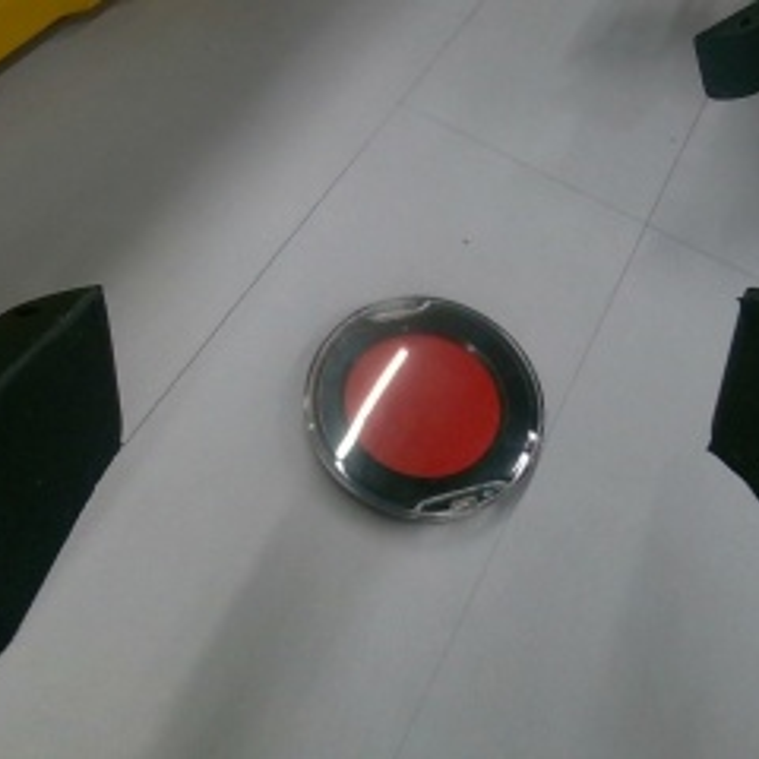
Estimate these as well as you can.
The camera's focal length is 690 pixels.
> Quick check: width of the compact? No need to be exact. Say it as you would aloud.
Sixty-two millimetres
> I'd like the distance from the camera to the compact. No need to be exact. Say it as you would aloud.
One hundred seventy-eight millimetres
